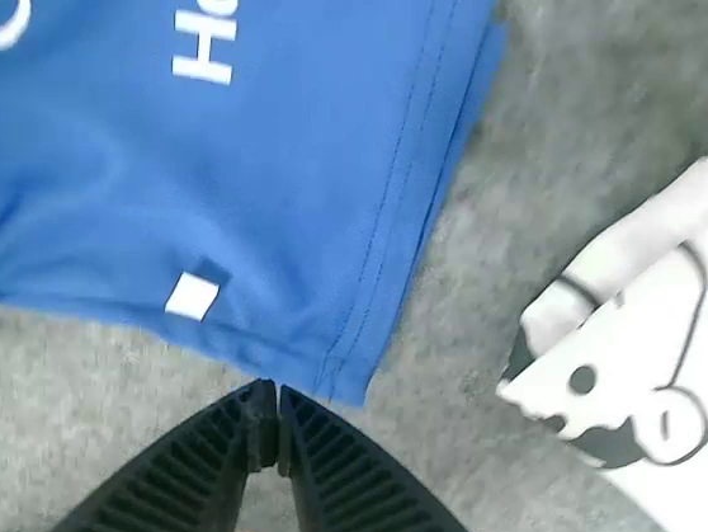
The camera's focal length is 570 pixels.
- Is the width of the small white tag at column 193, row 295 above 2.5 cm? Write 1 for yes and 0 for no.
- 0
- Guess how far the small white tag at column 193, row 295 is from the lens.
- ~214 mm
